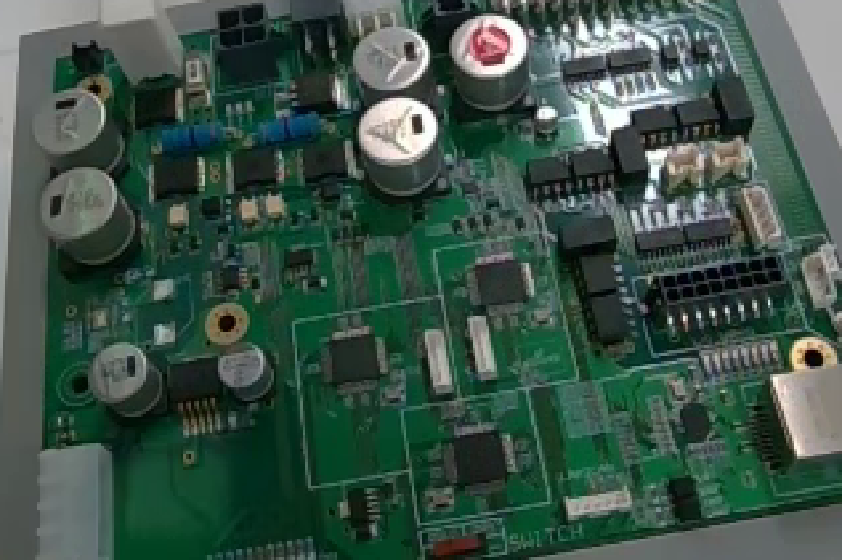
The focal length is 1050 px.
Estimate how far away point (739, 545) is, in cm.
19.3
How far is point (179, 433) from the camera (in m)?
0.214
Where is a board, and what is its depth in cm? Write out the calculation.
Pixel: (662, 378)
Edge pixels: (45, 341), (820, 210)
Size in the image = √((820 − 45)² + (341 − 210)²) = 786 px
Actual size ≈ 16.9 cm
Distance = focal length × actual size ÷ size in the image = 1050 × 16.9 ÷ 786 = 22.6 cm
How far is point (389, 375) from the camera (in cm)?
21.5
